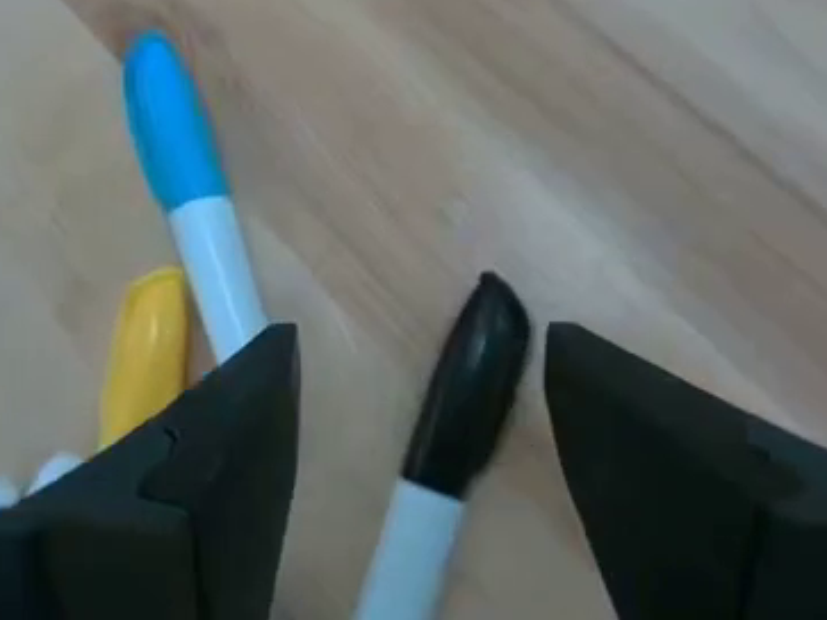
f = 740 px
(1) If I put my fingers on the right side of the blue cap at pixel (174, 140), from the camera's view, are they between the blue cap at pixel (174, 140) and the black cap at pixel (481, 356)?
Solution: yes
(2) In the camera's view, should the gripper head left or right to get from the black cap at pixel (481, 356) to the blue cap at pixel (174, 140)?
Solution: left
